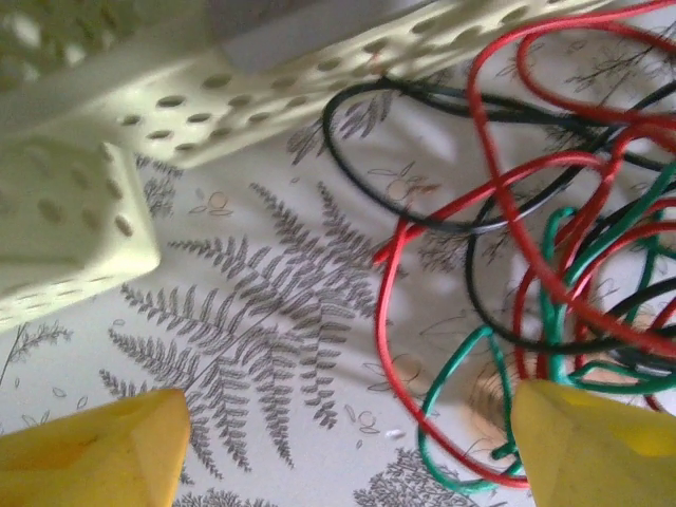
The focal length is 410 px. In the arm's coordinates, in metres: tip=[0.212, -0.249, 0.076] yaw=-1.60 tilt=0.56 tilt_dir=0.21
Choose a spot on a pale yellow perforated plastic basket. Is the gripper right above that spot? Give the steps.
Pale yellow perforated plastic basket: at (153, 78)
Going straight down, the gripper lands at: (373, 359)
Offset right in the picture: about -0.035 m
Offset up in the picture: about 0.070 m
Picture right, in the arm's axes = (cos(yaw), sin(yaw)) = (cos(-1.60), sin(-1.60)) = (-0.029, -1.000)
Picture up, in the arm's axes = (-sin(yaw), cos(yaw)) = (1.000, -0.029)
Move = offset right * picture right + offset up * picture up = -0.035 * (-0.029, -1.000) + 0.070 * (1.000, -0.029) = (0.071, 0.033) m
Goal = tip + move = (0.212, -0.249) + (0.071, 0.033) = (0.283, -0.216) m
Distance to move = sqrt(0.071^2 + 0.033^2) = 0.078 m
Lined up (within 0.02 m)? 0.078 >= 0.02, so no
